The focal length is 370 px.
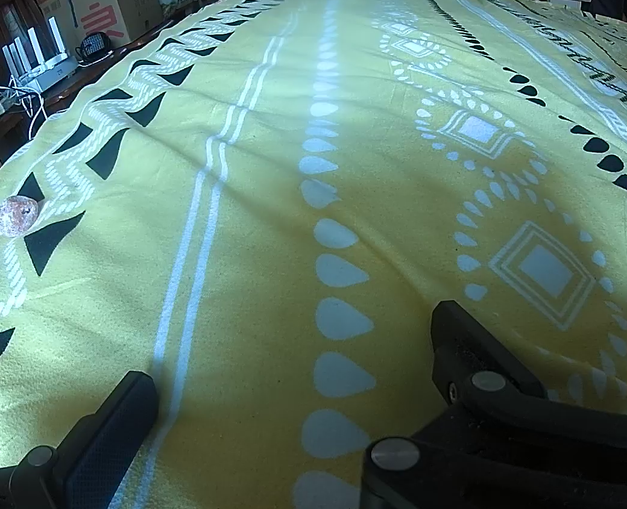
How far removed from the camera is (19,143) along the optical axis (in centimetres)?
84.2

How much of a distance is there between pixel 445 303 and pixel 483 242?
4.4 cm

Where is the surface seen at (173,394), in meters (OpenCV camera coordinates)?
(-0.041, 0.041, 0.098)

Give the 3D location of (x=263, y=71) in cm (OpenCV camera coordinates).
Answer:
(-3.8, -14.0, 25.8)

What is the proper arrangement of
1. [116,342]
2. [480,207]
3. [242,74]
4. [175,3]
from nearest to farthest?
[116,342]
[480,207]
[242,74]
[175,3]

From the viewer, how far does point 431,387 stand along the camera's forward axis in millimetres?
96

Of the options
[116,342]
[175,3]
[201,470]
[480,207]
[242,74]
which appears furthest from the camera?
[175,3]

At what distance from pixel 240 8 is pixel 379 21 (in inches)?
12.01

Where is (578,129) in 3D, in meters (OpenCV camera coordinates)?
(0.190, -0.093, 0.207)

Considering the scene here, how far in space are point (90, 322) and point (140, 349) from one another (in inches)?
1.04

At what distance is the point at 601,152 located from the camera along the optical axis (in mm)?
183

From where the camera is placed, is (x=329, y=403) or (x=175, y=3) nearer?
(x=329, y=403)

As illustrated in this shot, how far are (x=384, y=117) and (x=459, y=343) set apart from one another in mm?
148

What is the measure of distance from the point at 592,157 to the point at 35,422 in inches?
11.94

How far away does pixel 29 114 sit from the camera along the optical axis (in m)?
0.833

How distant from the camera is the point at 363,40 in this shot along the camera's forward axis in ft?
1.134

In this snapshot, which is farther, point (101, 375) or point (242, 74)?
point (242, 74)

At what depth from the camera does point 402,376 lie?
0.098m

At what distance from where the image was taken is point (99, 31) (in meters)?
1.024

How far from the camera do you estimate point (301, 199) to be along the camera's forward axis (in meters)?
0.150

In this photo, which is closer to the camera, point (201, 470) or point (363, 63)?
point (201, 470)

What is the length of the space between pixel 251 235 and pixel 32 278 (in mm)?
105

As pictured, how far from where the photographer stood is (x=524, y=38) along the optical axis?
421 millimetres
